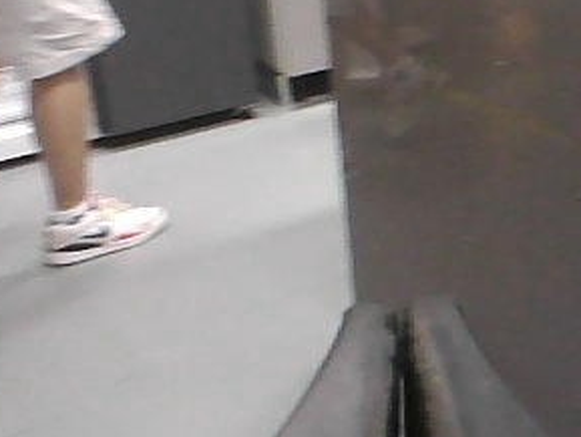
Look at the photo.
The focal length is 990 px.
farther target (the spot at pixel 413,383, the spot at pixel 507,19): the spot at pixel 507,19
the spot at pixel 481,208 depth value: 5 feet
the spot at pixel 242,206 distance from lens: 8 feet
far object the spot at pixel 115,206 vs the spot at pixel 467,290: the spot at pixel 115,206
the spot at pixel 71,200 depth (from camera): 8 feet
